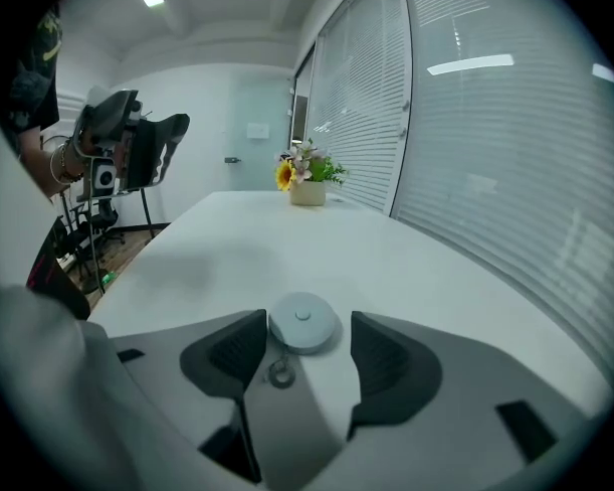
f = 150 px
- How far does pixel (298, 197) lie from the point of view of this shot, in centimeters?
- About 45.1 cm from the camera.
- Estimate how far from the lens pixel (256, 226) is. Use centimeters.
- About 28.2 cm from the camera.
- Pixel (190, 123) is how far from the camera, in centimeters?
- It's roughly 139.1 cm from the lens.
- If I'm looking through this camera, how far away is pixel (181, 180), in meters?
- Around 1.705 m.
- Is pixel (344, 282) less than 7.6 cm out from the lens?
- No.
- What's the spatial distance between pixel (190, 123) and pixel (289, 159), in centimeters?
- They're about 231.4 cm apart.
